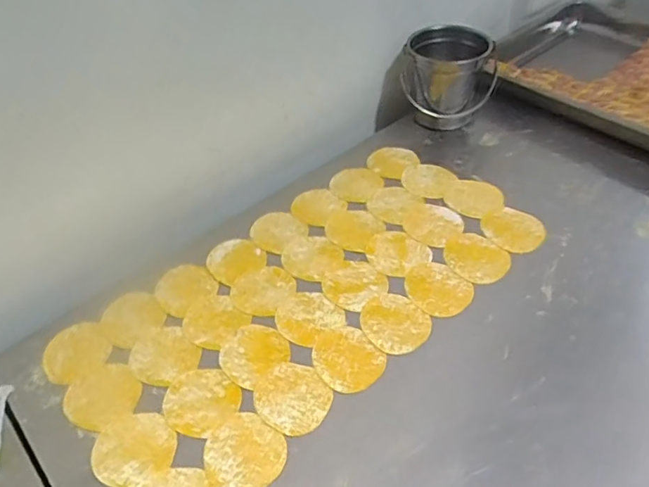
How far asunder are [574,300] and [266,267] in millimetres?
389

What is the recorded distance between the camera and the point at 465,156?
870 millimetres

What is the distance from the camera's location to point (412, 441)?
55.7 cm

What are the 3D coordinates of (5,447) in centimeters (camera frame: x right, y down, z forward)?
(-33.3, 21.3, 58.0)

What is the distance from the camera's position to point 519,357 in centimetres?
61.3

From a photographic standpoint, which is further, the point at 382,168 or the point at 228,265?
the point at 382,168

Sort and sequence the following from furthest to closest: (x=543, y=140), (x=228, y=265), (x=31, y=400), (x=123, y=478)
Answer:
(x=543, y=140) → (x=228, y=265) → (x=31, y=400) → (x=123, y=478)

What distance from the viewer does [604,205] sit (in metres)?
0.77

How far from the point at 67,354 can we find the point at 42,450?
0.12m

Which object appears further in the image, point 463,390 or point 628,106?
point 628,106

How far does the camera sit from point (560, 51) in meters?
1.06

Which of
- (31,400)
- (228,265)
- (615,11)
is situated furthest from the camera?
(615,11)

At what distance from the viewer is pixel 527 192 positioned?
79.4 centimetres

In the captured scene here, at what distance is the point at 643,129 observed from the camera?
84.3 centimetres

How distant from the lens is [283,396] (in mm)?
603

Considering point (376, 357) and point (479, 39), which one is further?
point (479, 39)

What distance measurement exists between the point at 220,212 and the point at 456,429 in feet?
1.55

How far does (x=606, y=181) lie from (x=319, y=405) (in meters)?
0.53

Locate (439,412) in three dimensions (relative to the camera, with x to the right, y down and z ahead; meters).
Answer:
(0.121, 0.177, 0.578)

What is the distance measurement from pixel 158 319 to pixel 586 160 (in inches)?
25.74

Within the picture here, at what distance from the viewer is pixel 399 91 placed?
921 millimetres

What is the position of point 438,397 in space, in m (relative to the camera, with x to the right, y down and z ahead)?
(0.122, 0.164, 0.589)

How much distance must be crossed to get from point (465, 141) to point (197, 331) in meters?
0.53
